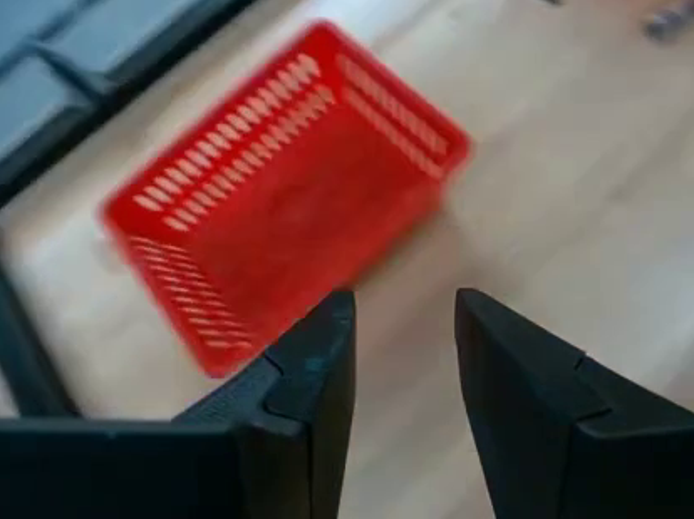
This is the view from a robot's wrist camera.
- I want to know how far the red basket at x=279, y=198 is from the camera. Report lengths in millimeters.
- Its depth is about 310 mm.
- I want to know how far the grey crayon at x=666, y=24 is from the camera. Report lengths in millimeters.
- Its depth is about 297 mm.
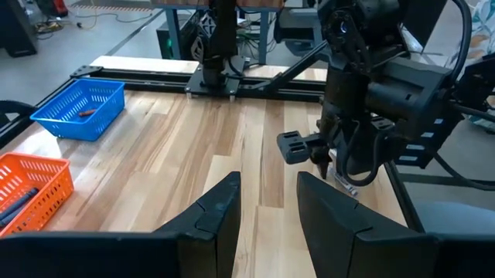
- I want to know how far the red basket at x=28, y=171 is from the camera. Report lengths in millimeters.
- Its depth is about 403 mm.
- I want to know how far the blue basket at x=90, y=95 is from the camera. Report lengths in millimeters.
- Its depth is about 584 mm.
